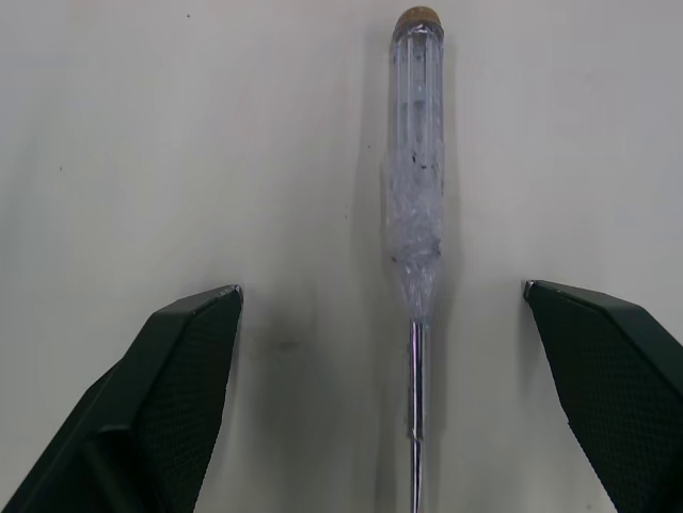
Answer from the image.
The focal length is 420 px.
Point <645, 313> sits 7.0 cm from the camera.
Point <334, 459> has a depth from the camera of 10.0 cm.
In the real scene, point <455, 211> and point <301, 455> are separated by 7.2 cm, point to point.
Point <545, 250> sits 10.8 cm from the camera.
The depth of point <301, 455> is 10.0 cm.
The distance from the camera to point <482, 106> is 11.6 cm.
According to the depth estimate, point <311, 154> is 11.6 cm from the camera.
